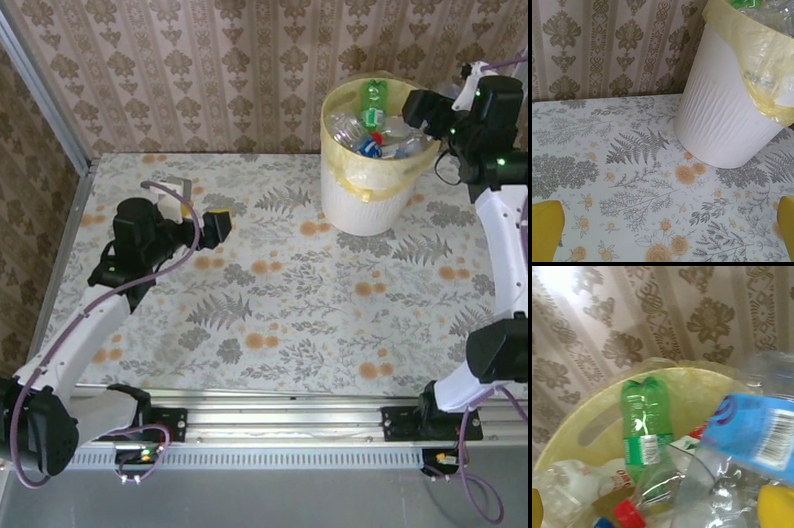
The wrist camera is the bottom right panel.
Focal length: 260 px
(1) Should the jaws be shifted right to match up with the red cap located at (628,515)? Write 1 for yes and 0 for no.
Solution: 0
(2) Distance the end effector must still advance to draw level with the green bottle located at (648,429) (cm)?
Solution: approx. 17 centimeters
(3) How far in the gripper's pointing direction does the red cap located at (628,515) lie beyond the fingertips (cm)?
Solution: approx. 9 centimeters
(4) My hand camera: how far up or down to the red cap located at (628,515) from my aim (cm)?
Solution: down 11 centimeters
